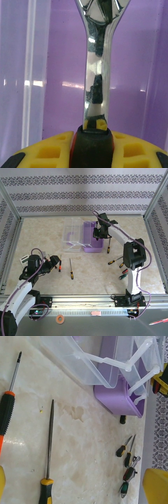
if the hand moves 0.04 meters straight ahead, does it still fall short of the orange-and-black screwdriver at x=1, y=428
Answer in JSON.
=> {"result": true}
Which side of the fingers is the orange-and-black screwdriver at x=1, y=428 on, and how far over? In m, please. A rough figure will do. Answer in JSON. Use signs: + is right.
=> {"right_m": -0.07}
